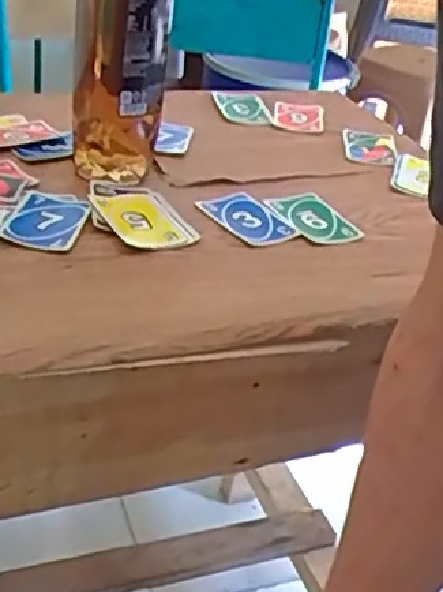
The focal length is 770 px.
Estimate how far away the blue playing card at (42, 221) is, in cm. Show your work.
Edge pixels: (2, 216), (83, 227)
Real size ≈ 6.4 cm
Apparent size = √((83 - 2)² + (227 - 216)²) = 82 px
Depth = focal length · real size / apparent size = 770 · 6.4 / 82 = 60.1 cm
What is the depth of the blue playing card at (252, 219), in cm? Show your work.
Edge pixels: (195, 202), (298, 235)
Real size ≈ 9.3 cm
Apparent size = √((298 - 195)² + (235 - 202)²) = 108 px
Depth = focal length · real size / apparent size = 770 · 9.3 / 108 = 66.3 cm
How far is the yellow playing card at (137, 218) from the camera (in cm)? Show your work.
Edge pixels: (89, 196), (199, 238)
Real size ≈ 9.7 cm
Apparent size = √((199 - 89)² + (238 - 196)²) = 118 px
Depth = focal length · real size / apparent size = 770 · 9.7 / 118 = 63.3 cm
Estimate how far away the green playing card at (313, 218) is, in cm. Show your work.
Edge pixels: (263, 200), (364, 235)
Real size ≈ 9.3 cm
Apparent size = √((364 - 263)² + (235 - 200)²) = 107 px
Depth = focal length · real size / apparent size = 770 · 9.3 / 107 = 66.9 cm
